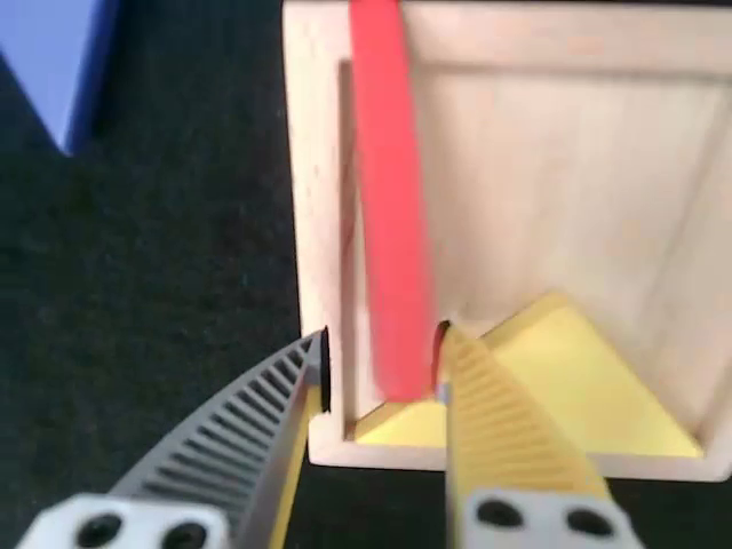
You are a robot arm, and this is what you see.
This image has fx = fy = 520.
Q: Can you see whether the surface at (238, 317) or the surface at (534, 192) is farther from the camera?
A: the surface at (238, 317)
Q: Can you see whether the surface at (68, 64) or the yellow triangle at (572, 390) is farther from the camera?
A: the yellow triangle at (572, 390)
Q: Can you see whether the surface at (527, 373) or the surface at (695, 182) is farther from the camera?
A: the surface at (527, 373)
Q: Could you tell me how far apart the surface at (638, 78) and the yellow triangle at (572, 390) really are? I need it in millimetres.
A: about 78 millimeters
Q: Work out how far the surface at (638, 78) is from the camera's viewpoint. I need it in millimetres.
A: about 105 millimeters
